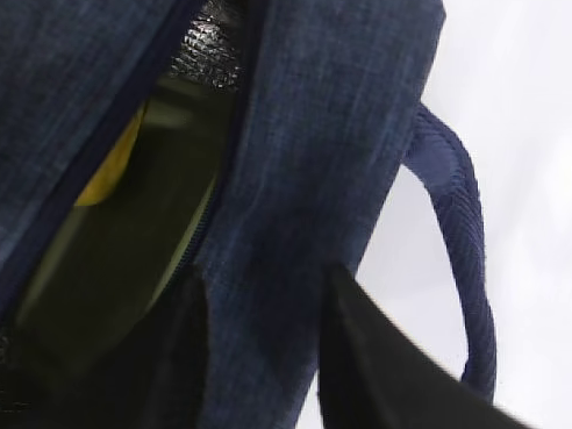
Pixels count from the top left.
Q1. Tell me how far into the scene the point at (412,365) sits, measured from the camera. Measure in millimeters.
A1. The point at (412,365) sits 82 mm from the camera.

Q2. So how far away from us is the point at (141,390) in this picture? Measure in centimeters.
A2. The point at (141,390) appears at a camera distance of 7.5 cm.

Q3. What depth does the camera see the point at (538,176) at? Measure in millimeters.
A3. From where the picture was taken, the point at (538,176) is about 363 mm away.

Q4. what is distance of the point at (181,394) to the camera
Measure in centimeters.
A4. Seen from the camera, the point at (181,394) lies at a depth of 8.7 cm.

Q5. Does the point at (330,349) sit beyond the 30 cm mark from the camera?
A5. No.

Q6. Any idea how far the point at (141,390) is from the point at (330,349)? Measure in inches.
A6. distance from the point at (141,390) to the point at (330,349) is roughly 1.5 in

